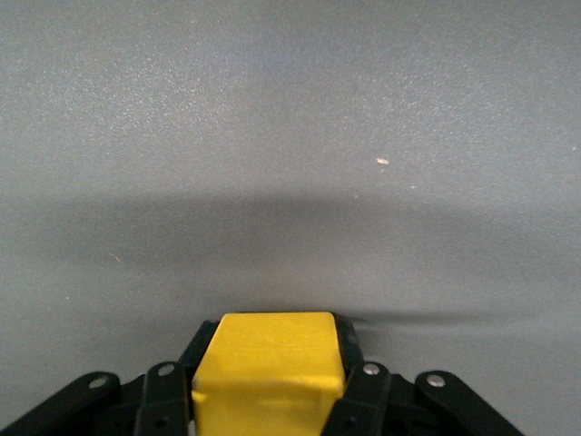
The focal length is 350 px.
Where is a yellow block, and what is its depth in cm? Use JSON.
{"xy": [269, 379], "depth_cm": 10.4}
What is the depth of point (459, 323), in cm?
15.1
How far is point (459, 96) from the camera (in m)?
0.136
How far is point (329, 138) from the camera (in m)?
0.142
